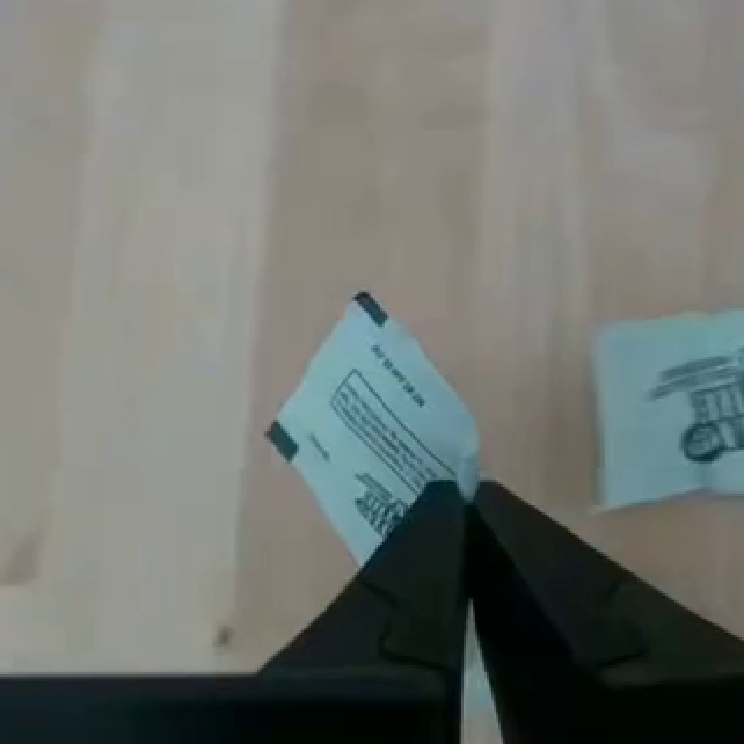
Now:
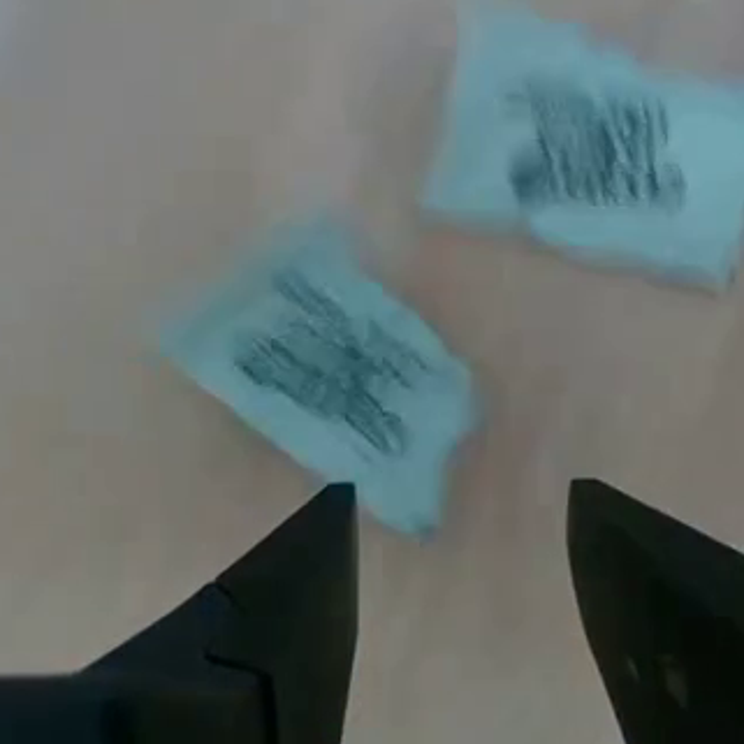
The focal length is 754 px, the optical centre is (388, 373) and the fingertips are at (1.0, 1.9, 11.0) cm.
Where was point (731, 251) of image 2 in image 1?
out of view
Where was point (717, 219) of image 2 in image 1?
out of view
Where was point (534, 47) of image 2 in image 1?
[662, 339]
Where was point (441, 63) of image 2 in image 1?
[583, 393]
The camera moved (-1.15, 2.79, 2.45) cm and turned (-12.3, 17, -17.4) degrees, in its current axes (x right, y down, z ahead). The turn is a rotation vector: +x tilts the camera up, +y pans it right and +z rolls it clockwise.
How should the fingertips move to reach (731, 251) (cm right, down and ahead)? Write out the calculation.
Match in image 1: out of view, so can't triangulate
Depth ≈ 14.5 cm
Right of the camera = (x - centre x) · depth / focal length = (731 - 388) · 14.5 / 754 = 6.6 cm
Down from the camera = (y - centre y) · depth / focal length = (251 - 373) · 14.5 / 754 = -2.3 cm
Offset = (right, down, depth) - fingertips = (6.6, -2.3, 14.5) - (1.0, 1.9, 11.0) = (5.6, -4.2, 3.5) cm
Would closing now pinch that exact spot? no
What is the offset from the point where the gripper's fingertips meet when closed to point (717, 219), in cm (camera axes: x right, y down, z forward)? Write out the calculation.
Match in image 1: out of view, so can't triangulate
Depth ≈ 14.2 cm
Right of the camera = (x - centre x) · depth / focal length = (717 - 388) · 14.2 / 754 = 6.2 cm
Down from the camera = (y - centre y) · depth / focal length = (219 - 373) · 14.2 / 754 = -2.9 cm
Offset = (right, down, depth) - fingertips = (6.2, -2.9, 14.2) - (1.0, 1.9, 11.0) = (5.2, -4.8, 3.2) cm
Would closing now pinch that exact spot? no
